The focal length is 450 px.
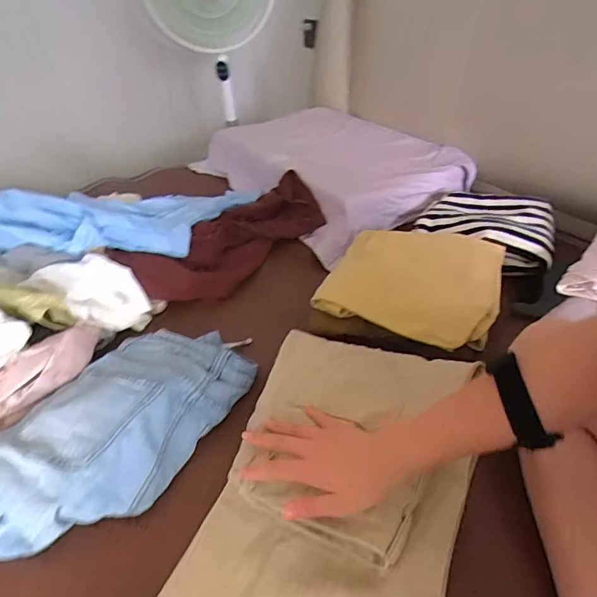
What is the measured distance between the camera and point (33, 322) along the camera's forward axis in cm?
61.7

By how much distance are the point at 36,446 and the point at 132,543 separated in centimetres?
14.6

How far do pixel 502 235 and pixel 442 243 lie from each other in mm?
104

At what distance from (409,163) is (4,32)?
4.399 ft

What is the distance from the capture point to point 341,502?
416mm

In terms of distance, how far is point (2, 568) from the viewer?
1.474ft

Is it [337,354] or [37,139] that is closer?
[337,354]

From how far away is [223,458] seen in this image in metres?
0.57

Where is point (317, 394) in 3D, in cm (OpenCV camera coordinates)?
(2.3, 11.7, 55.0)

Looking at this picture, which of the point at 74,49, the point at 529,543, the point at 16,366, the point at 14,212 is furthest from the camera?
the point at 74,49

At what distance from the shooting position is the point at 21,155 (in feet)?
6.08

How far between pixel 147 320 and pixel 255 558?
433 millimetres

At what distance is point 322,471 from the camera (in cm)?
43.6

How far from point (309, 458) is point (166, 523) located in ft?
0.62

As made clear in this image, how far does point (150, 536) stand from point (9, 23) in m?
1.60

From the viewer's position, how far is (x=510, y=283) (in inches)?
31.57

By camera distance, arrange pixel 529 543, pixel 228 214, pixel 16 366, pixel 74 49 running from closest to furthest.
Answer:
pixel 529 543
pixel 16 366
pixel 228 214
pixel 74 49

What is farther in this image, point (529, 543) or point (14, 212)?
point (14, 212)

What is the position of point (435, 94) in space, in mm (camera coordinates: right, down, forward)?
(241, -357, 794)

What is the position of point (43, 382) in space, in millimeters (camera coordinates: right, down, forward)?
(-314, 103, 557)

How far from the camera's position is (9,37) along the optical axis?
1.43m

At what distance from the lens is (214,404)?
0.57 m

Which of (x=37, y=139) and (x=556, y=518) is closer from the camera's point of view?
(x=556, y=518)
